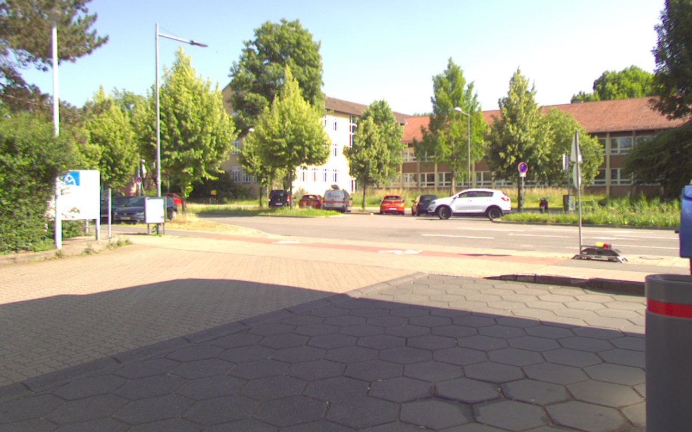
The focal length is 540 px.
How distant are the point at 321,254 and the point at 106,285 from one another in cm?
517

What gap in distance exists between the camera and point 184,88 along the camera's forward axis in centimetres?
2641

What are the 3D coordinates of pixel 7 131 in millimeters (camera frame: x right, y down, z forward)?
(-7211, -1778, 11957)

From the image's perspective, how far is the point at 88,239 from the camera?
15.9m

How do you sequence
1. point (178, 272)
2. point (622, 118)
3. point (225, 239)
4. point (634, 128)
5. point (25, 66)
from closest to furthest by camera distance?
point (178, 272)
point (225, 239)
point (25, 66)
point (634, 128)
point (622, 118)

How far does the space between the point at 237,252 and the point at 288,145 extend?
21.1 m

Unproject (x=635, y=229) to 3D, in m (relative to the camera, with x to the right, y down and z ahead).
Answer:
(11.70, 0.54, 21.39)

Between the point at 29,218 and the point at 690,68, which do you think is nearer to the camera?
the point at 29,218

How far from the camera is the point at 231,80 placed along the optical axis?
198ft

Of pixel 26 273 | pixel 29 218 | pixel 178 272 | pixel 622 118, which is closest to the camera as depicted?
pixel 178 272

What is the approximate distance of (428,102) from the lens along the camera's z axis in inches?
2217

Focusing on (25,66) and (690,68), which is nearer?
(25,66)

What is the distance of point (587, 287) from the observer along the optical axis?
7806 millimetres

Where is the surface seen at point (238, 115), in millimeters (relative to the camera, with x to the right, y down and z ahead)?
(-11712, -10710, 59620)

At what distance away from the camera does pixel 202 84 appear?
2769 centimetres

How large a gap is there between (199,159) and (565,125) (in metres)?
37.6

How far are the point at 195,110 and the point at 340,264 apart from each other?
18370mm

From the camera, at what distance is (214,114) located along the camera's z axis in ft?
94.8

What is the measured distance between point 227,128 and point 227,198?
117 feet

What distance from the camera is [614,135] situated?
61.9 meters

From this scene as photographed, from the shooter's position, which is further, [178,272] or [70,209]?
[70,209]

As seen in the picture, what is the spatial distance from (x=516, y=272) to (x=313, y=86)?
5439 centimetres

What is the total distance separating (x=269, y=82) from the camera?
61.0 meters
